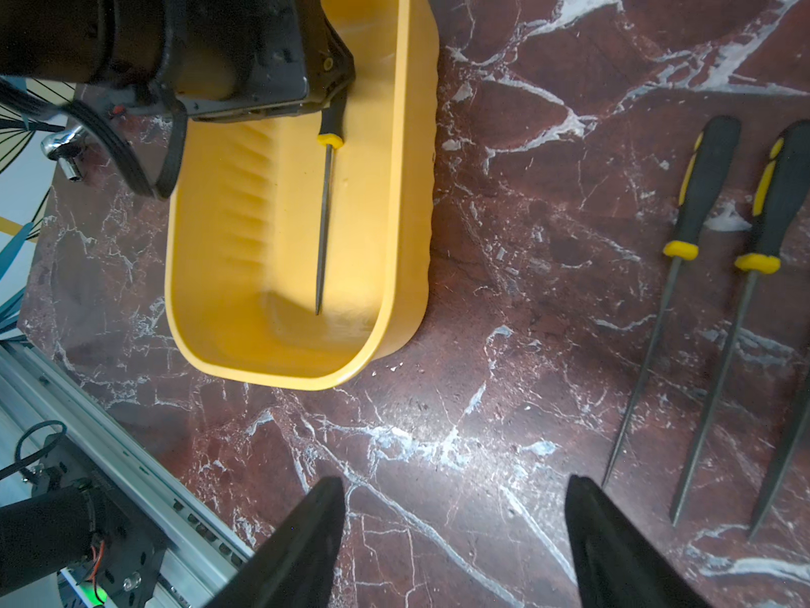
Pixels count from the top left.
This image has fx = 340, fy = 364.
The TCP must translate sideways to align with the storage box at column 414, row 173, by 0.021 metres to the left.
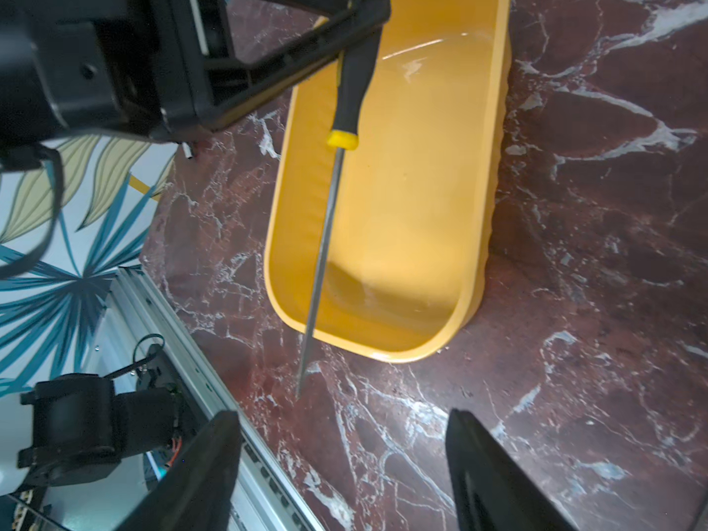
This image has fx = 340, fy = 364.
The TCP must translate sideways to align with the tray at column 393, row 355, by 0.028 metres to the right.
